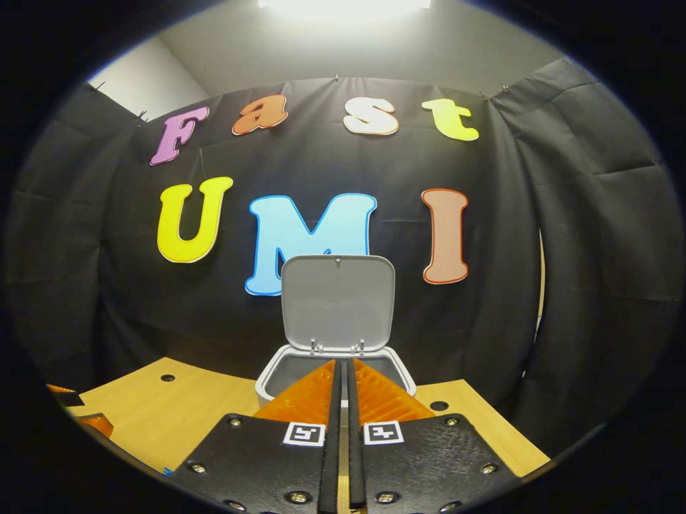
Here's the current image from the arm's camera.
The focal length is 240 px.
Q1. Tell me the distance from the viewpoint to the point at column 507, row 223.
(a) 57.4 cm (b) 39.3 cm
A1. (a)

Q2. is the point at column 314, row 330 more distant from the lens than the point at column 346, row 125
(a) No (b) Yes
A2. (a)

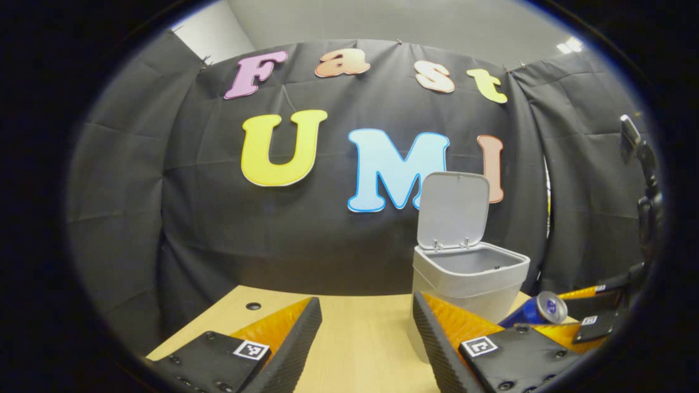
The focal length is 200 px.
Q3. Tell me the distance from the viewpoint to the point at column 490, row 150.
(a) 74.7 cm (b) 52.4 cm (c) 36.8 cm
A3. (a)

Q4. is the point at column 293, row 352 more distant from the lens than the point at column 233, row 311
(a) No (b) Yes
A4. (a)

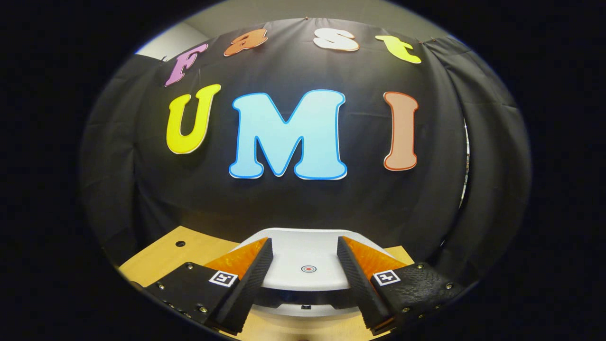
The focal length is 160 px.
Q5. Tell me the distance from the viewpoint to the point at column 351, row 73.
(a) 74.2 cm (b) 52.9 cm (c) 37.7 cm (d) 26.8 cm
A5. (c)

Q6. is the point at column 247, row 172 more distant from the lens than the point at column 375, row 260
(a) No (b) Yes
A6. (b)

